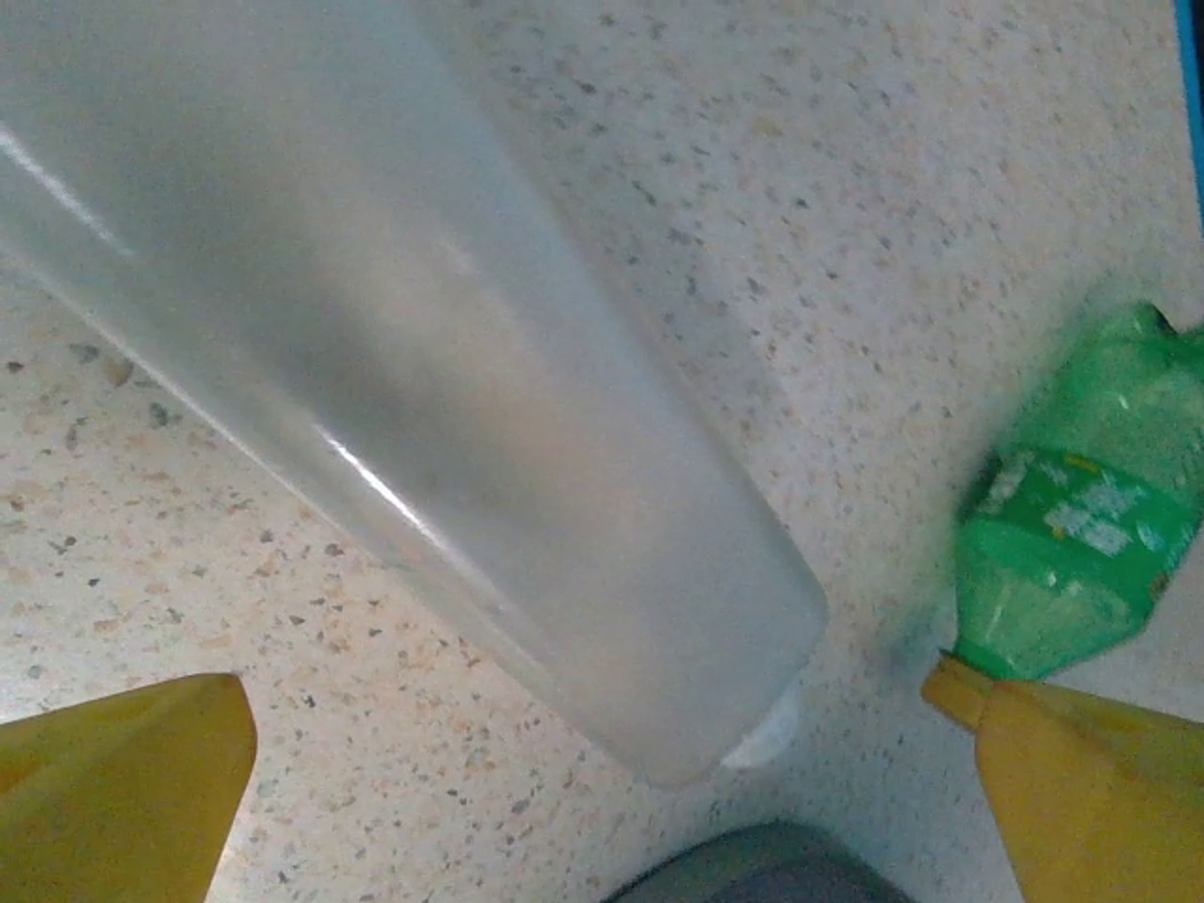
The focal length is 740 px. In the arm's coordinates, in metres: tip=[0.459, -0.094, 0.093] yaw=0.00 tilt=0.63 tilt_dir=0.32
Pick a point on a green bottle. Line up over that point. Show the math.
Green bottle: pixel (1077, 531)
Going straight down, the gripper lands at: (515, 629)
Gap right in the image ≈ 0.196 m
Gap up in the image ≈ -0.032 m (as if seen from straight overhead; perspective puts the point's pixel above the landing spot)
Image right, in the arm's axes = (cos(yaw), sin(yaw)) = (cos(0.00), sin(0.00)) = (1.000, 0.000)
Image up, in the arm's axes = (-sin(yaw), cos(yaw)) = (0.000, 1.000)
Move = gap right × image right + gap up × image up = 0.196 × (1.000, 0.000) + (-0.032) × (0.000, 1.000) = (0.196, -0.032) m
New position = tip + move = (0.459, -0.094) + (0.196, -0.032) = (0.655, -0.126) m
Length of the move = √(0.196² + (-0.032)²) = 0.199 m
Lined up before moving (within 0.02 m)? 0.199 ≥ 0.02, so no
